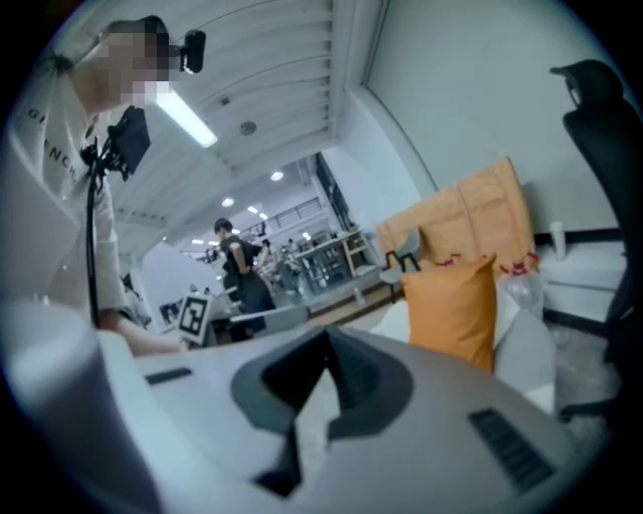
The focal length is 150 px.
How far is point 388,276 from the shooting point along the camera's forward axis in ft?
4.674

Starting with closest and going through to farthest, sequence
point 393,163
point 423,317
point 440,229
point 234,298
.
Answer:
point 423,317
point 440,229
point 393,163
point 234,298

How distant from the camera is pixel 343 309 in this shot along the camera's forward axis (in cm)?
197.5

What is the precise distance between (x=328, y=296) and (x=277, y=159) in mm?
2452

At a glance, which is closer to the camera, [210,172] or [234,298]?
[210,172]

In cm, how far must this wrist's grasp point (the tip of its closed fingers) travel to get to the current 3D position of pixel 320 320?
200.5

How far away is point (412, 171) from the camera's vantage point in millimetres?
1223

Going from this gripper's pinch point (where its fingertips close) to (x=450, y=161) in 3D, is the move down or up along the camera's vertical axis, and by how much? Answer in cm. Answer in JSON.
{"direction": "up", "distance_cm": 79.7}

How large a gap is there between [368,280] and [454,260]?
4.808ft

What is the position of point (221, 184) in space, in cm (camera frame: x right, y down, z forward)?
(-181.6, -118.9, 221.8)

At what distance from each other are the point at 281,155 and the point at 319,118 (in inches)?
34.20

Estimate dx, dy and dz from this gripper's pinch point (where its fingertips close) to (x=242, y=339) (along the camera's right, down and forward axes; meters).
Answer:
(-0.108, 0.070, 0.072)

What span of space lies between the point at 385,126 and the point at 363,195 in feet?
4.257

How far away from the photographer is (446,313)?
0.387m

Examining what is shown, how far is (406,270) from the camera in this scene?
125.6 cm

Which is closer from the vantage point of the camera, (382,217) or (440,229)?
(440,229)

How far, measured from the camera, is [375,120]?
124.1 centimetres

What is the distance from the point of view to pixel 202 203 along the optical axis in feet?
7.321

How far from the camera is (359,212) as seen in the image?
3.025 metres

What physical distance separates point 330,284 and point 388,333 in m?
2.213

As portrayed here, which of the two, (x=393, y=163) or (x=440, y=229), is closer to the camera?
(x=440, y=229)

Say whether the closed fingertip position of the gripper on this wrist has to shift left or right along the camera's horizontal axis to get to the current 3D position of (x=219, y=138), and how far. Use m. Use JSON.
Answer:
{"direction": "left", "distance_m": 1.400}

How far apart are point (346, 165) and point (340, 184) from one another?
848 mm

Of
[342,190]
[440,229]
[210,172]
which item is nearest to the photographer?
[440,229]

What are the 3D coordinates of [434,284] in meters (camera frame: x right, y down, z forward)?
(0.372, 0.112, 0.445)

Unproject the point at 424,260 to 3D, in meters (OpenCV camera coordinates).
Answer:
(1.074, 0.093, 1.469)

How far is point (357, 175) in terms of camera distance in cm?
233.7
